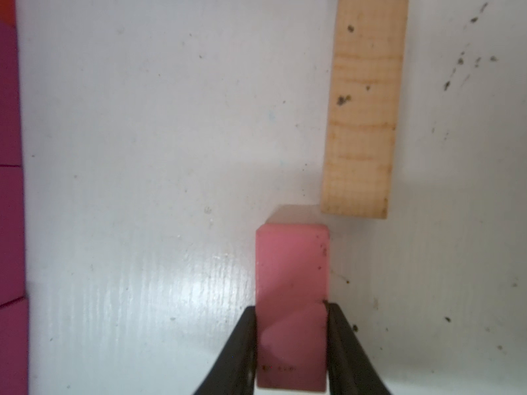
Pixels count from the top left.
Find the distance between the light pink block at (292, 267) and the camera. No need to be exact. 8 cm
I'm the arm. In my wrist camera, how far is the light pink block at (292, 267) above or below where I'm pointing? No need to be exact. 3 cm up
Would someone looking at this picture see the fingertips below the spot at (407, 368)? no
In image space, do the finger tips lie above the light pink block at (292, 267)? no
